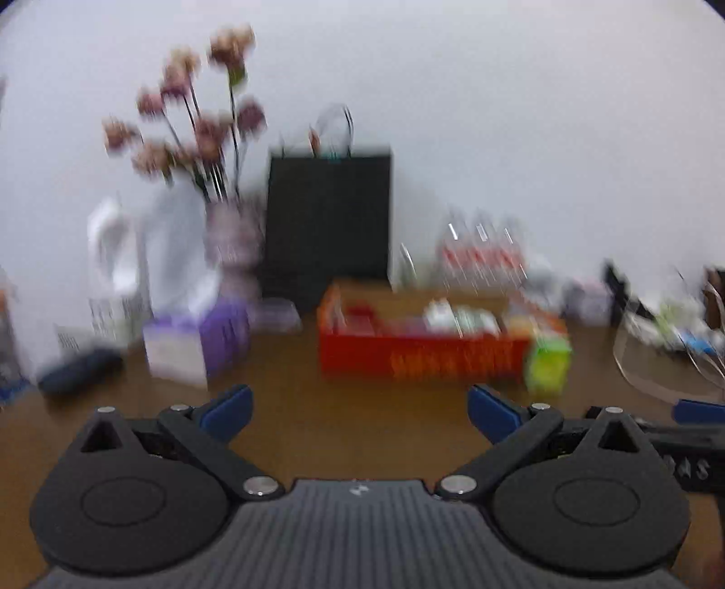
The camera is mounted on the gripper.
### Is the surface at (356, 407) in front of the surface at (210, 86), as seen from the camera?
a: Yes
b: No
a: Yes

### How far away does the surface at (339, 267) sit from the point where this was shot?
a: 0.069 m
b: 0.145 m
c: 0.304 m
d: 0.638 m
d: 0.638 m

### The surface at (339, 267) from the surface at (356, 407), distance?
a: 0.344 m
b: 0.167 m
c: 0.082 m
d: 0.705 m
a: 0.344 m

### Is the separation between the surface at (495, 218) and the camera under 0.3 m?
a: No
b: Yes
a: No

### What's the camera depth reading for the surface at (526, 167)?
a: 0.650 m
b: 1.051 m
a: 0.650 m

### What distance is there between the surface at (210, 86) and the surface at (424, 214)?
a: 0.243 m
b: 0.387 m
c: 0.982 m
d: 0.617 m
d: 0.617 m

